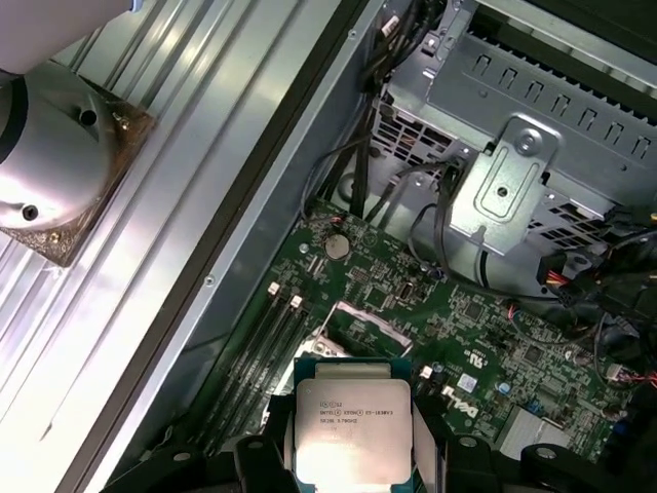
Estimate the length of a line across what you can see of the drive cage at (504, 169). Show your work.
Real span ≈ 12.3 cm
Edge pixels: (470, 238), (554, 73)
Span in pixels = √((554 − 470)² + (238 − 73)²) = 185 px
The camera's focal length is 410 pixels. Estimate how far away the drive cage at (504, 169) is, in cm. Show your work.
Distance = focal length × real span ÷ span in pixels = 410 × 12.3 ÷ 185 = 27.3 cm
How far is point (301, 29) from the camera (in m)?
0.379
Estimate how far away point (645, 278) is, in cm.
24.7
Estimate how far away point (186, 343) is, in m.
0.188
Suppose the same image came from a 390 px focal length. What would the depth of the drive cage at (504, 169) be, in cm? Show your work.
Distance = focal length × real span ÷ span in pixels = 390 × 12.3 ÷ 185 = 25.9 cm
